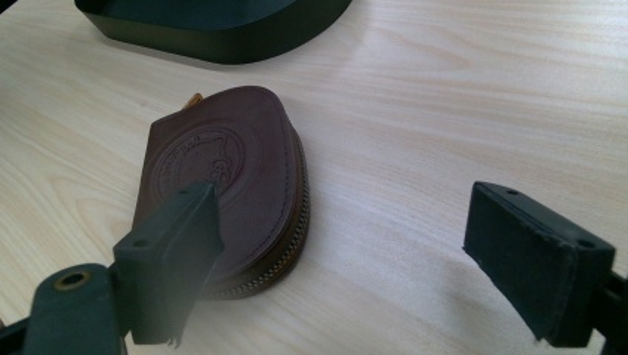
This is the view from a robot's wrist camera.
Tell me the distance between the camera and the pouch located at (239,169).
149 mm
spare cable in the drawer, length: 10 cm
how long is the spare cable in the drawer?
The spare cable in the drawer is 10 cm long.
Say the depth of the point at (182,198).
83 mm
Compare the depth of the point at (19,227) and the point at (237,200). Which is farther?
The point at (19,227)
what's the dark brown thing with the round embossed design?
a zippered leather-look wallet or pouch
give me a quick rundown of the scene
A dark brown zippered case with an embossed round design lies on a pale wood-grain surface. Two black gripper fingers reach in from the lower left and right, with the left one overlapping the case in view. Part of a dark, rounded-edge container shows at the top.
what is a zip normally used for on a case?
opening and closing it
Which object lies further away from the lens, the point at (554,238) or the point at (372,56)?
The point at (372,56)
